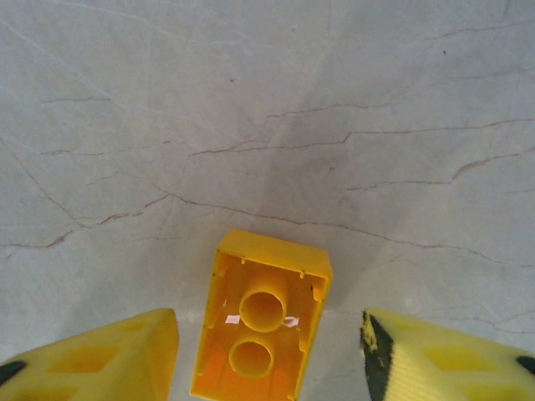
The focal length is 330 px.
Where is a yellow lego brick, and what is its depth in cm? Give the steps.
Position in the image: (260, 322)
Opposite edges: (206, 311), (315, 332)
Apparent size = √((315 - 206)² + (332 - 311)²) = 111 px
Real size ≈ 3.1 cm
Distance from the camera = focal length × real size / apparent size = 330 × 3.1 / 111 = 9.2 cm
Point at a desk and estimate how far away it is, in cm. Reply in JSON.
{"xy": [251, 125], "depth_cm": 10.3}
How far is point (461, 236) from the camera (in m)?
0.10
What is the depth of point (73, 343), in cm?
7.0
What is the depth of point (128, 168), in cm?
11.0
